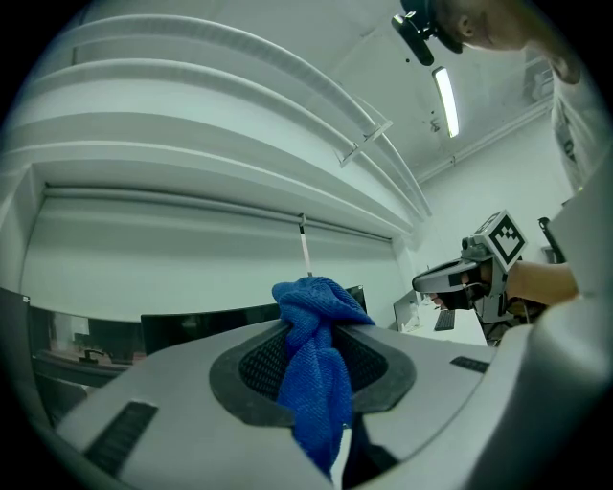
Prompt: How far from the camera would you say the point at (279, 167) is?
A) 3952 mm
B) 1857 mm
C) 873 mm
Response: C

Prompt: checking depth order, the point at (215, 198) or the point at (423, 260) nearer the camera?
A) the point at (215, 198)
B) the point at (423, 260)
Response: A

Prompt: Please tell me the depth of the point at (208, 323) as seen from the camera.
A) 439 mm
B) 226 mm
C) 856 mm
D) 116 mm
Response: B

